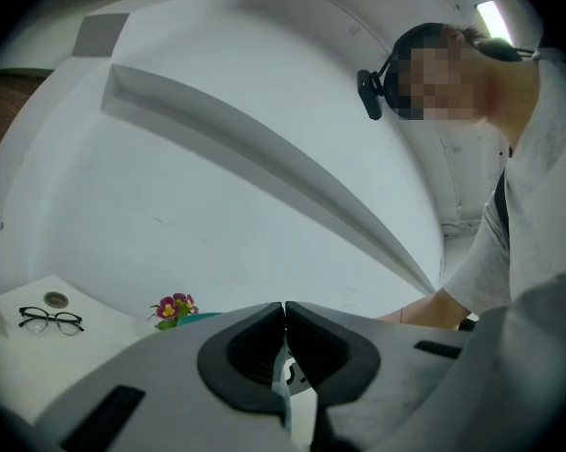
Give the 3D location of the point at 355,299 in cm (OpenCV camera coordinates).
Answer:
(48.9, 49.7, 86.3)

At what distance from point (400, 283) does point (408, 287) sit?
37.2 centimetres

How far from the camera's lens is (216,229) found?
1.702ft

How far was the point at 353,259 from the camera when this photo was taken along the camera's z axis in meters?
0.873

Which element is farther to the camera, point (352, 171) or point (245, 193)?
point (352, 171)

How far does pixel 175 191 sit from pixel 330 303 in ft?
3.015

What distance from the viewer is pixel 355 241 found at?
898mm

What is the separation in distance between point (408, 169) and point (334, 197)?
133.4cm

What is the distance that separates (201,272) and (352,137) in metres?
1.022

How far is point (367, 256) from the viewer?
96.1 cm

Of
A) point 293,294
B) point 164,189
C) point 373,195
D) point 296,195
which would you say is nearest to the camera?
point 164,189

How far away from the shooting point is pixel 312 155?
0.564 metres

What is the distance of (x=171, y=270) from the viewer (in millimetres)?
426

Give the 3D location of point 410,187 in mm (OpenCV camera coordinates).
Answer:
(1335, -419, 1228)

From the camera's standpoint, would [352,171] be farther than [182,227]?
Yes

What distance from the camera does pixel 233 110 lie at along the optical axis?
1.437ft

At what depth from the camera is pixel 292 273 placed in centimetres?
65.2

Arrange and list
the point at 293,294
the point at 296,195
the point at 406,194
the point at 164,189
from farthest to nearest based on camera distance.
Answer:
1. the point at 406,194
2. the point at 296,195
3. the point at 293,294
4. the point at 164,189

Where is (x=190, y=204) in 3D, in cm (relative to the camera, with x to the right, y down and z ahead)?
(-33.7, -8.0, 48.1)

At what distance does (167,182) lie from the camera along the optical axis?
445 millimetres

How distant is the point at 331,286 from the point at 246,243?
0.541 meters

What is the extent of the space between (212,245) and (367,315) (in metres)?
1.195
